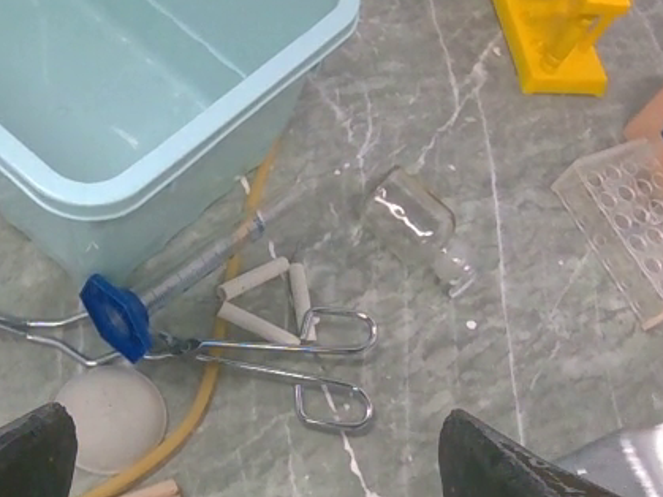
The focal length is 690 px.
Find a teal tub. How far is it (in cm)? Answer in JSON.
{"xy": [90, 73], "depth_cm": 48.1}
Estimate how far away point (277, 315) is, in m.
0.443
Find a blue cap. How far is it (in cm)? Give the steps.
Location: (114, 309)
Opposite edges: (92, 276), (145, 355)
Span in pixels = √((145 - 92)² + (355 - 276)²) = 95 px
Real span ≈ 5.2 cm
Depth = focal length · real span / span in pixels = 690 · 5.2 / 95 = 37.8 cm
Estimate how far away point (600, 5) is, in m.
0.493
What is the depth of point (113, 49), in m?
0.492
